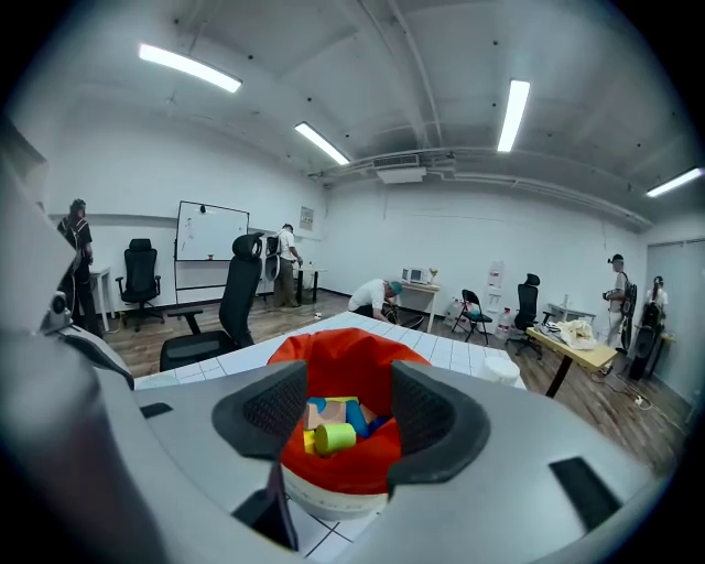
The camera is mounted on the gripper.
Question: Camera-to-point (324, 318) range (feet)?
Answer: 9.0 ft

Question: Going by depth from the camera, is point (436, 328) the nearer one relative to point (281, 217)? True or false?
Answer: true

Question: In this picture, how far from the camera is point (221, 166) (feet)?
Answer: 7.1 ft

Question: Quick one: depth of point (408, 140) (feet)?
Answer: 8.5 ft

Question: Depth reading at point (480, 162) (feet)?
Answer: 7.5 ft

Question: Estimate how far from the lens point (264, 171) is. (Unit: feet)
Answer: 9.4 ft

Question: Between point (480, 162) and point (264, 171), how far is it (feet)?
Answer: 14.0 ft

Question: distance from point (281, 217) to point (221, 166) (feet)?
Answer: 5.2 ft

